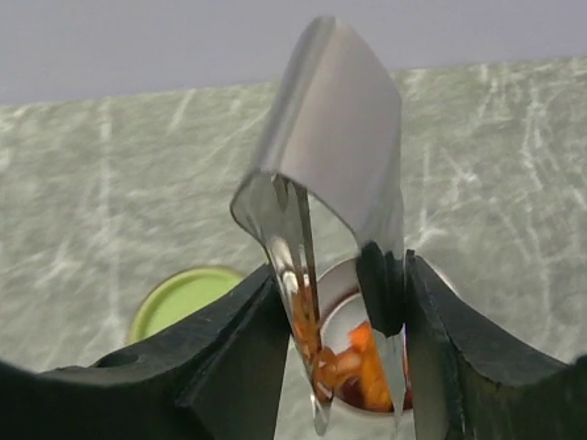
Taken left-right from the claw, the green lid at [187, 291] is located 141 mm to the left.
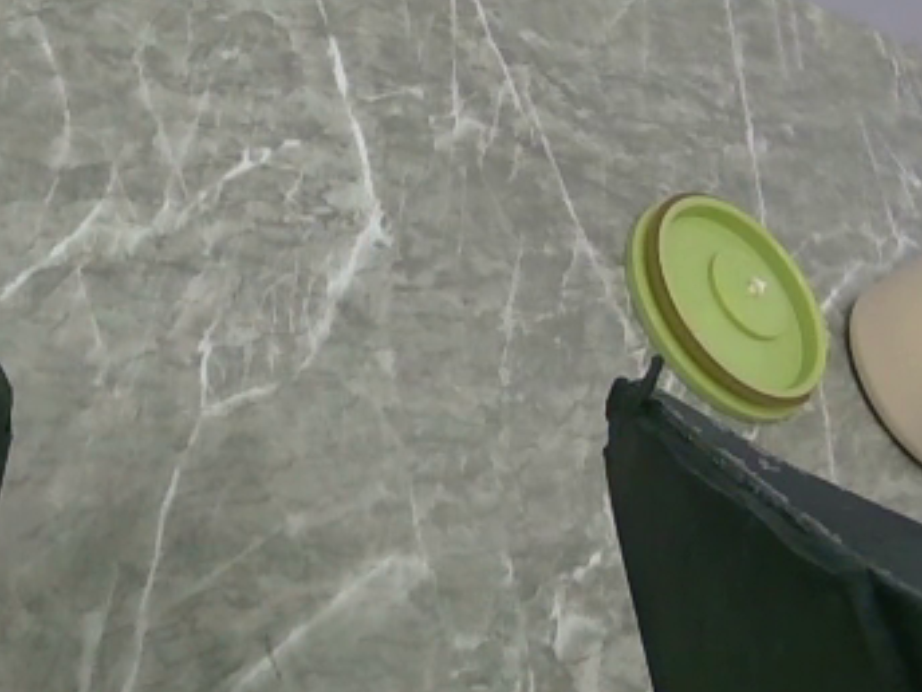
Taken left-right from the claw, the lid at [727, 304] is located 179 mm to the right.
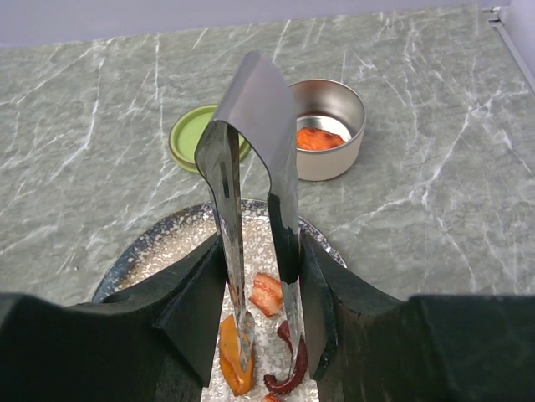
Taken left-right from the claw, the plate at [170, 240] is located 113 mm to the left.
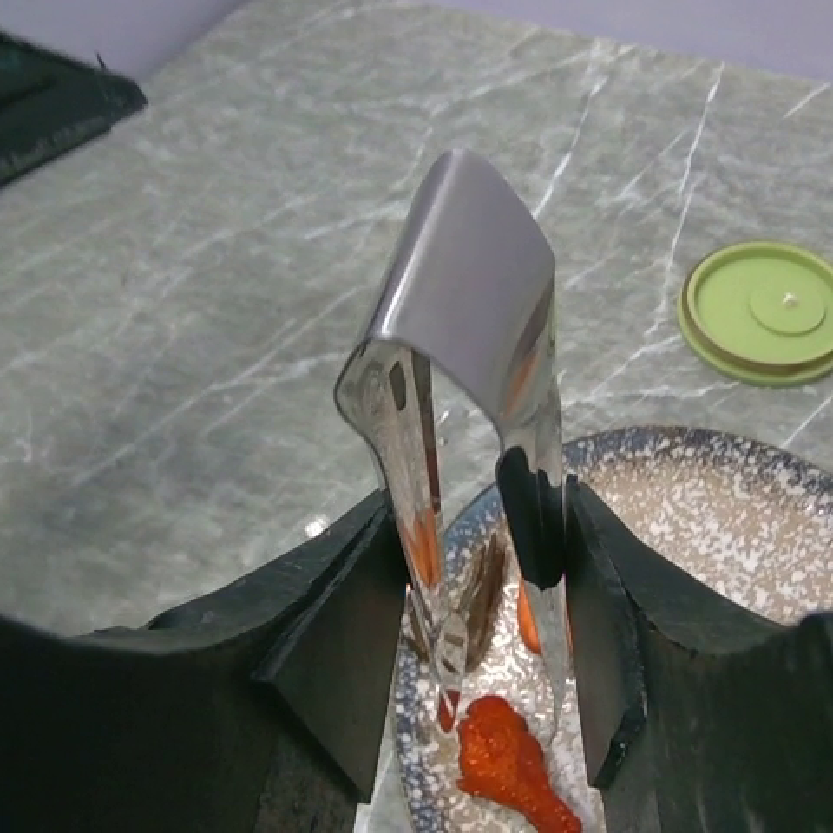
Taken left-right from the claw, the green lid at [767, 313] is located 171 mm to the right.
